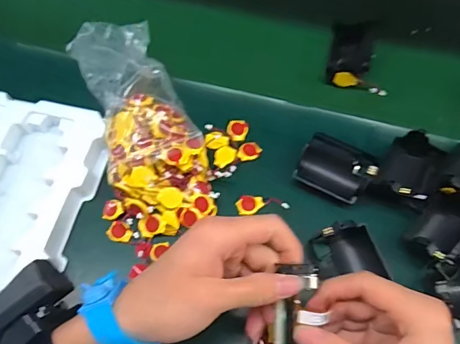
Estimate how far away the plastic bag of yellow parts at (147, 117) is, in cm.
39.6
